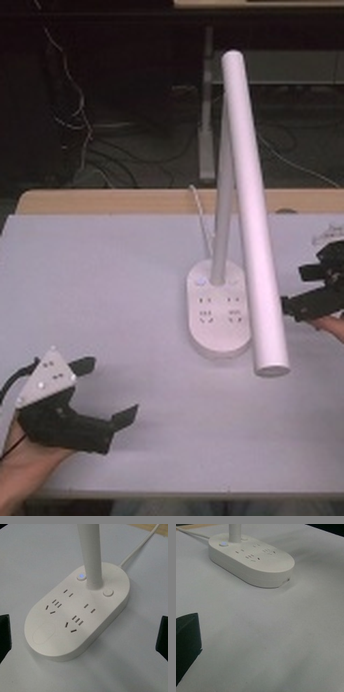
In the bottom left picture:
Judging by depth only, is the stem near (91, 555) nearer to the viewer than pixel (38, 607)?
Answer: yes
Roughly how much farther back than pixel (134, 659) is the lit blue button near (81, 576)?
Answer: It's 43mm farther away.
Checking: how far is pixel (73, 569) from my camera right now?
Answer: 302mm, roughly.
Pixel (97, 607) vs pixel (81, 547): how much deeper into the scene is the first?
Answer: Looks like 40mm.
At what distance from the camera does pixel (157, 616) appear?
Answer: About 227mm from the camera.
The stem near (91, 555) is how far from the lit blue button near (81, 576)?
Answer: It comes to 69mm.
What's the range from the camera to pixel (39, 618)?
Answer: It's roughly 217mm from the lens.
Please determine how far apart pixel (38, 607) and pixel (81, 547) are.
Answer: I get 110mm.
